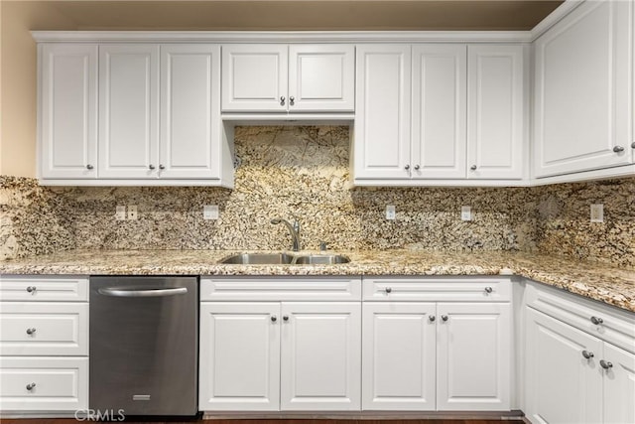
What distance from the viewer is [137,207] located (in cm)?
262

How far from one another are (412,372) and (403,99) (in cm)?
170

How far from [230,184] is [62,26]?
1.74 m

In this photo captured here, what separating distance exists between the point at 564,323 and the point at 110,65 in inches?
120

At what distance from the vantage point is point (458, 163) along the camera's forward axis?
7.38ft

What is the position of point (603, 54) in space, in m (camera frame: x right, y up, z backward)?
(1.41, 0.78, -1.66)

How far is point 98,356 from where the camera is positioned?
1.89 m

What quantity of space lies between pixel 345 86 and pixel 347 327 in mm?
1525

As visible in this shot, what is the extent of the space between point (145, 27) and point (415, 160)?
2314mm

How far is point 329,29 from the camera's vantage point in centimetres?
262

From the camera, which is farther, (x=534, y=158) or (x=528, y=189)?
(x=528, y=189)

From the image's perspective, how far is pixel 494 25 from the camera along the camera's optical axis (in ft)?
8.38

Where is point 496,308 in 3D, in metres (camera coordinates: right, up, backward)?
(1.03, -0.55, -1.93)

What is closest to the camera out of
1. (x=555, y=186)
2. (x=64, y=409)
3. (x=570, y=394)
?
(x=570, y=394)

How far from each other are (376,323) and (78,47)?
263 cm

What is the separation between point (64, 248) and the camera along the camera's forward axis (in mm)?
2543

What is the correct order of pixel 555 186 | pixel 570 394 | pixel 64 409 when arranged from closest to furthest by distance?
1. pixel 570 394
2. pixel 64 409
3. pixel 555 186

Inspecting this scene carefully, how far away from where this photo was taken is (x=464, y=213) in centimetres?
260

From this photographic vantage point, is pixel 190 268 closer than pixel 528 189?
Yes

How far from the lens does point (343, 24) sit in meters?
2.56

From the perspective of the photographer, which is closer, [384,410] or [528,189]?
[384,410]

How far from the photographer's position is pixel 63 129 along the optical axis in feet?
7.41

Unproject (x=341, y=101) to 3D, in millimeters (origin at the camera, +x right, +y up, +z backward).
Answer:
(162, 735, -2242)
